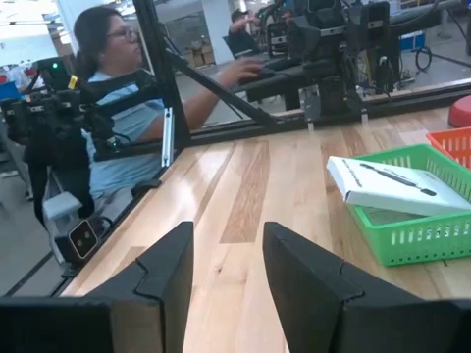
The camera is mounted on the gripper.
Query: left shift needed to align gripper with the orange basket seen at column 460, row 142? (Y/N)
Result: N
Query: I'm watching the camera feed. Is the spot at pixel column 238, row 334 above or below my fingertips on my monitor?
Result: below
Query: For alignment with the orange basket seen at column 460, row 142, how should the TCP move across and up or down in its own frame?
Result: 31.7 cm right and 4.1 cm down
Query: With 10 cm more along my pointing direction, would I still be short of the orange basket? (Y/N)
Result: Y
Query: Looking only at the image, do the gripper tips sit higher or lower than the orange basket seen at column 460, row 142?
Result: lower
